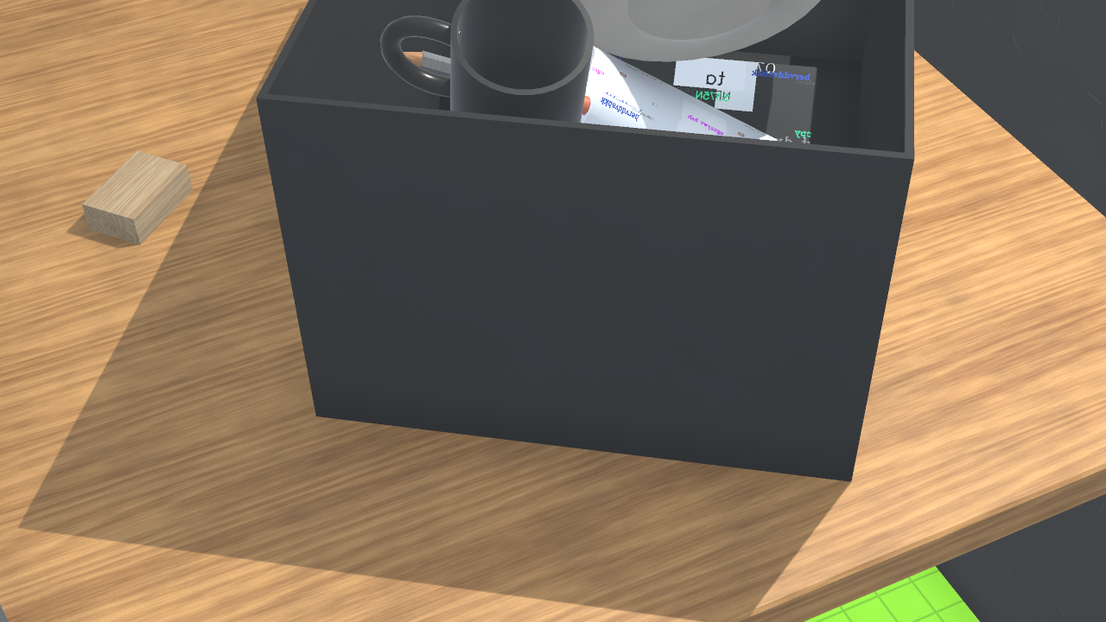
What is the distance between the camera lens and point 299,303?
0.775 meters

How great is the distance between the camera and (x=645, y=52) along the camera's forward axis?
811 millimetres

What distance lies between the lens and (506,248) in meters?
0.722

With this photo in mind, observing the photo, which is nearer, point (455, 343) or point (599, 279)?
point (599, 279)

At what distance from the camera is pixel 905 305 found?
0.895 m

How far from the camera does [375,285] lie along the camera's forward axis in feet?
2.480

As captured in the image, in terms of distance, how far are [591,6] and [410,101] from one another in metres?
0.157

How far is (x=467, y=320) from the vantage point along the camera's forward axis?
2.500 feet

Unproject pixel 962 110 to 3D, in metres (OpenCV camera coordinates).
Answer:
(0.287, -0.141, 1.036)

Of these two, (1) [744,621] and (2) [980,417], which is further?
(2) [980,417]

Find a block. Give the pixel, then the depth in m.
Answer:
(137, 197), 0.947 m

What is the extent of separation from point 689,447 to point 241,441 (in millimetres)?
249

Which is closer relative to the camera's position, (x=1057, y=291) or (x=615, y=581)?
(x=615, y=581)

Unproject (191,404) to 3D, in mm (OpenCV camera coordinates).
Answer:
(-207, 54, 845)

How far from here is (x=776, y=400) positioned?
76.3 centimetres

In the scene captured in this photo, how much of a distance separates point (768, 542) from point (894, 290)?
214mm

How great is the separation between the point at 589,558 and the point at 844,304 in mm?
186

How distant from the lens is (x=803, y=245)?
0.689m
